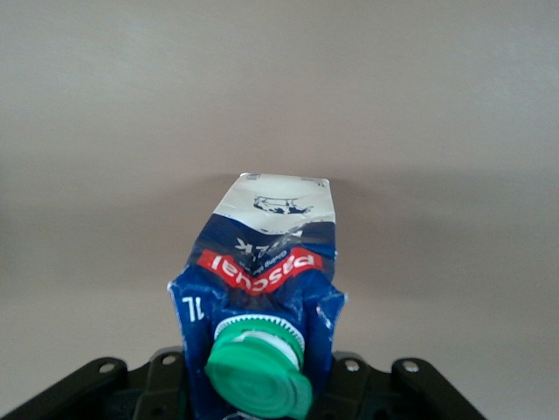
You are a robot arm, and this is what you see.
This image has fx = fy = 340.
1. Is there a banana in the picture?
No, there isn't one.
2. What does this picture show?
A crumpled blue and white 1L carton with a green screw cap sits between black gripper fingers against a plain beige surface.
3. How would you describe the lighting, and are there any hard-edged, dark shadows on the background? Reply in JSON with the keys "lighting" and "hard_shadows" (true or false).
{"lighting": "soft and rather dim", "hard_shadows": false}
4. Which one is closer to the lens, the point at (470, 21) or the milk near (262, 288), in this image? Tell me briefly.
Looks like the milk near (262, 288).
